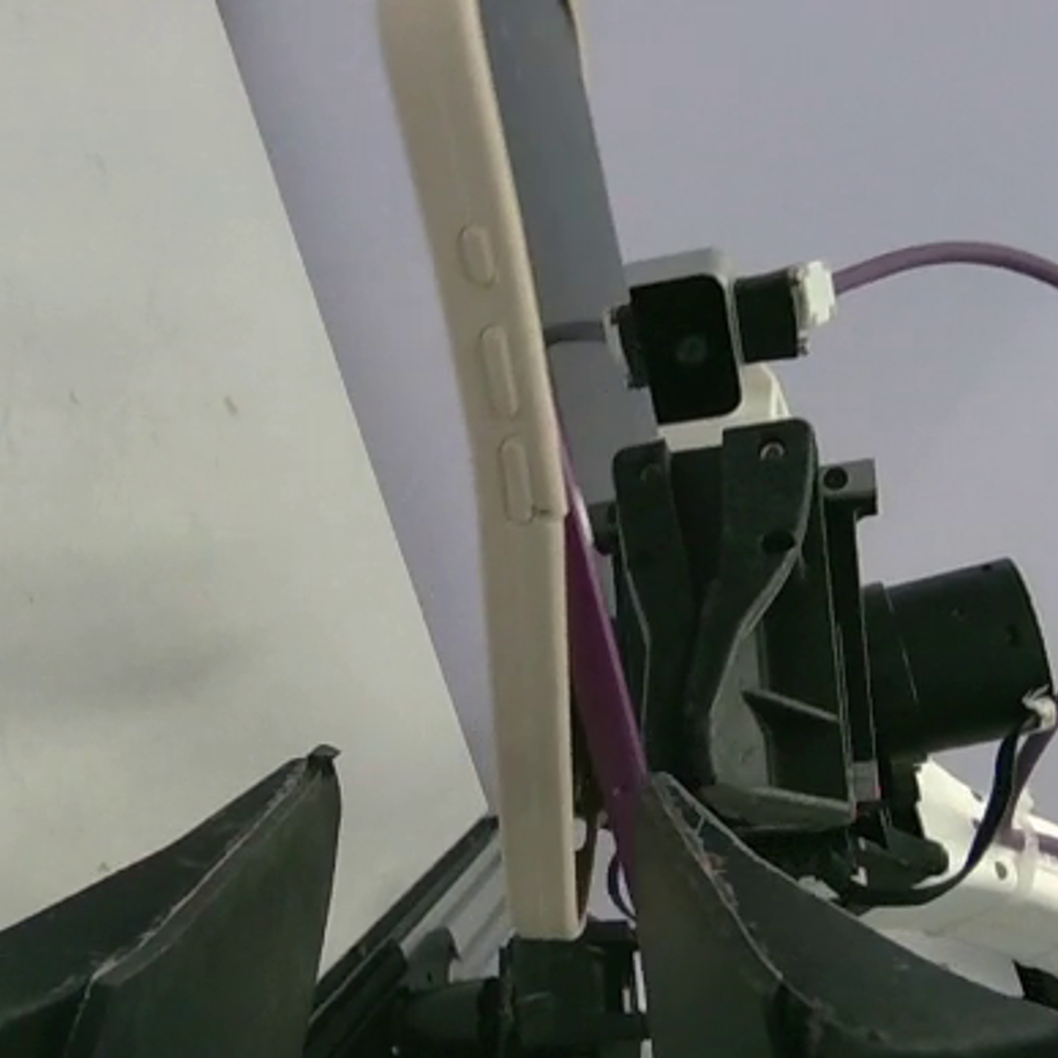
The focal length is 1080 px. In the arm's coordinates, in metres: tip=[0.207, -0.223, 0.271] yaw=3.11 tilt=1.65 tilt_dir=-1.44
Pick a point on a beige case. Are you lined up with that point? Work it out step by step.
Beige case: pixel (432, 42)
Where the gripper would land if lowered straight down: left of the image
Offset right in the image ~ -0.082 m, ignoring height (the point only appears right of the landing spot because of the viewpoint)
Offset up in the image ~ 0.018 m
Image right, in the arm's axes = (cos(yaw), sin(yaw)) = (cos(3.11), sin(3.11)) = (-1.000, 0.032)
Image up, in the arm's axes = (-sin(yaw), cos(yaw)) = (-0.032, -1.000)
Move = offset right * image right + offset up * image up = -0.082 * (-1.000, 0.032) + 0.018 * (-0.032, -1.000) = (0.081, -0.021) m
New position = tip + move = (0.207, -0.223) + (0.081, -0.021) = (0.288, -0.244) m
Distance to move = sqrt(0.081**2 + (-0.021)**2) = 0.084 m
Lined up (within 0.02 m)? 0.084 >= 0.02, so no
